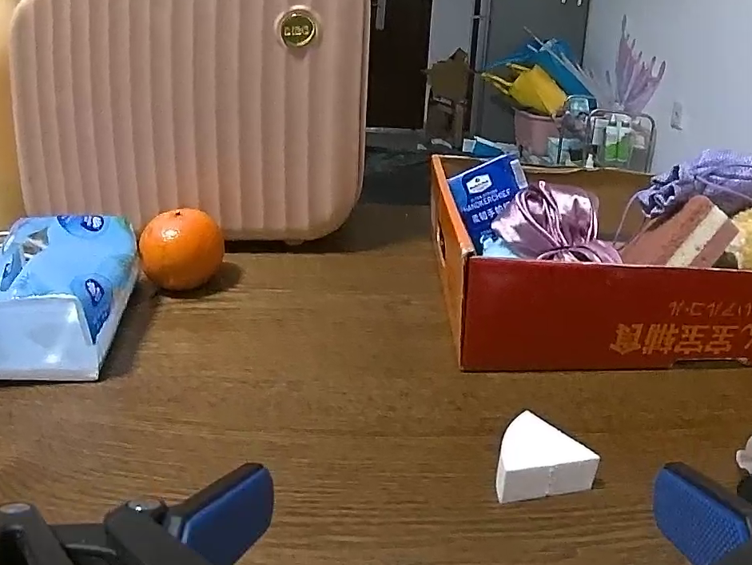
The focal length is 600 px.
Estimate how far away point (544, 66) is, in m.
2.501
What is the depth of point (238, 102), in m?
0.402
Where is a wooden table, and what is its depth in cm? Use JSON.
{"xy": [325, 394], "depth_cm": 31.0}
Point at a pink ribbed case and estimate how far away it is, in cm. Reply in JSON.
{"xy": [188, 91], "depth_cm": 39.1}
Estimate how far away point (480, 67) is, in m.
2.816
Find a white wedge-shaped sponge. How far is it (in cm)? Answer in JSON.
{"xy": [543, 464], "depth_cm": 24.6}
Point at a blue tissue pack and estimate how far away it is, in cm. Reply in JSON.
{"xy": [44, 299], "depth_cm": 26.4}
